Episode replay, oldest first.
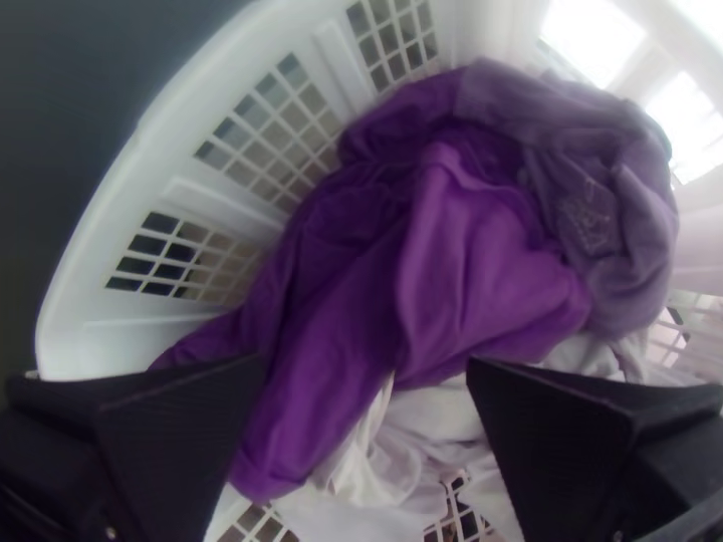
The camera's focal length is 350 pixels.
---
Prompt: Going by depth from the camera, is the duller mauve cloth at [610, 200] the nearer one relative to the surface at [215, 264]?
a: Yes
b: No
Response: a

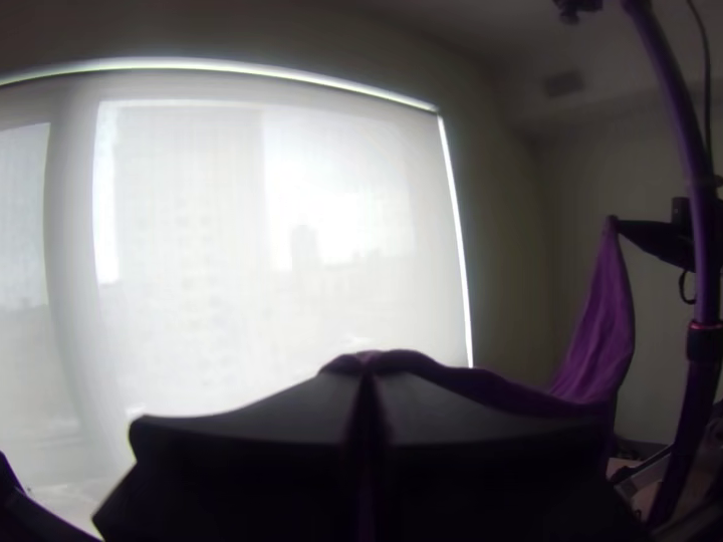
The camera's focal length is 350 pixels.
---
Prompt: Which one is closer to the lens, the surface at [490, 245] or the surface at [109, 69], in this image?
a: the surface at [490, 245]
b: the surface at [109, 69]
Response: b

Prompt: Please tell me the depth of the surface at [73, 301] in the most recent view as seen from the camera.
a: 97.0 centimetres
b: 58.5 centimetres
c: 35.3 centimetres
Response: b

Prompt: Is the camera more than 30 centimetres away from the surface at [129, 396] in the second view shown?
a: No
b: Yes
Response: b

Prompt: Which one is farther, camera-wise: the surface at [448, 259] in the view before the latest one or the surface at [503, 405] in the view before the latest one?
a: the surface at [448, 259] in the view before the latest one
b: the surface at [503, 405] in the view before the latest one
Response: a

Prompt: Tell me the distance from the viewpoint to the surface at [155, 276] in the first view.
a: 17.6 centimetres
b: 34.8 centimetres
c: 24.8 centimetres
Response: c

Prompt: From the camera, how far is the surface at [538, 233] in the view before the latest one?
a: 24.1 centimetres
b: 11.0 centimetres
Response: a

